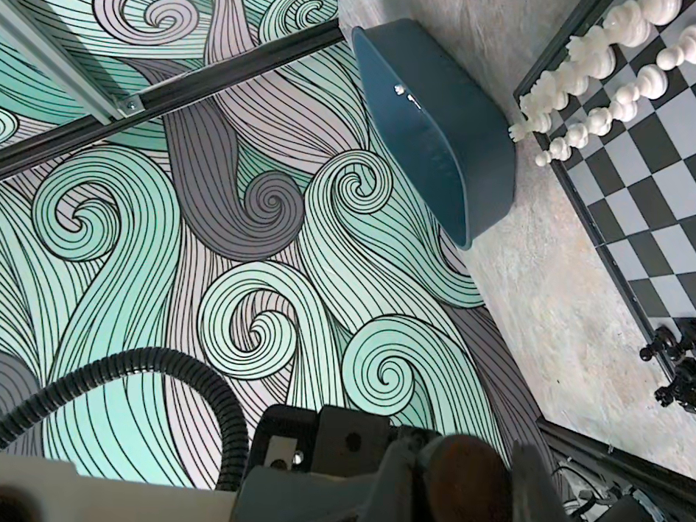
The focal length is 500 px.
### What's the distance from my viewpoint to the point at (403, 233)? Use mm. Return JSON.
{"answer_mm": 877}

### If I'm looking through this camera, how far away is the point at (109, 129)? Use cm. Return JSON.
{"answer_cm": 88.6}

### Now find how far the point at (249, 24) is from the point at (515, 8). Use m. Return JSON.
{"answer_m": 0.594}

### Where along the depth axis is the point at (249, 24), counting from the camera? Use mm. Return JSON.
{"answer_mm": 820}

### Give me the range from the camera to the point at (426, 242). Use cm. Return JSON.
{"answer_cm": 87.4}

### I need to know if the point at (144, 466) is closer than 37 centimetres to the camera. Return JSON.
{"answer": false}

